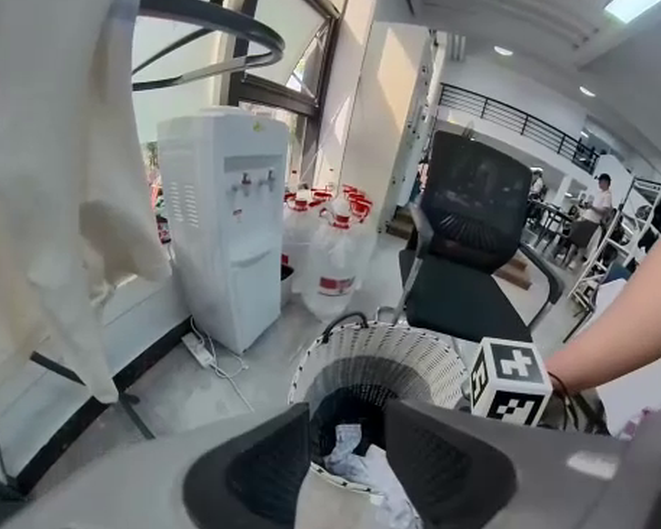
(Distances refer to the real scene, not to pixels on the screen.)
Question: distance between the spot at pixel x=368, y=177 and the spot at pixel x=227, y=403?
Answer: Around 68.2 inches

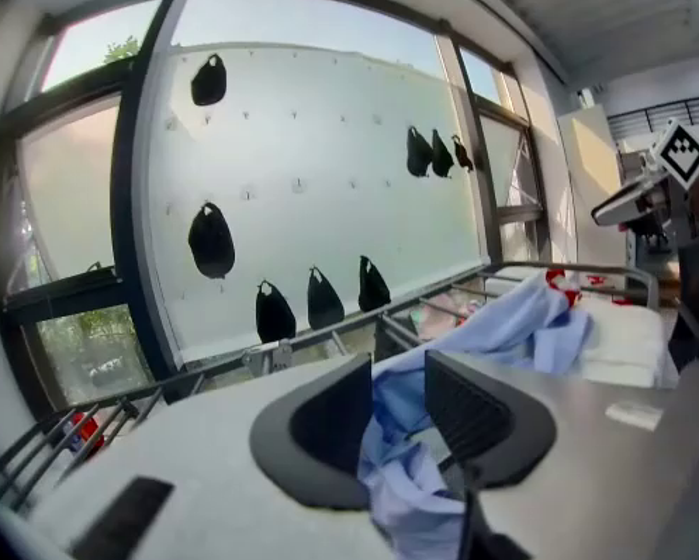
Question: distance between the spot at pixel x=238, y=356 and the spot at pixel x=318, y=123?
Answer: Around 34.6 inches

